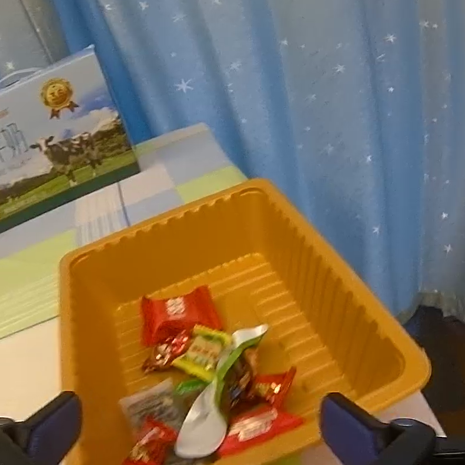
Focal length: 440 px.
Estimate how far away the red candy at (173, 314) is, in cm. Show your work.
True span ≈ 6.1 cm
Endpoints: (143, 322), (214, 305)
Span in the image = sqrt((214 - 143)^2 + (322 - 305)^2) = 73 px
Distance from the camera = focal length * true span / span in the image = 440 * 6.1 / 73 = 36.8 cm
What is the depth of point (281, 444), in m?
0.21
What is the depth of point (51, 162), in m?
0.61
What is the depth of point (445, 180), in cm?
88.8
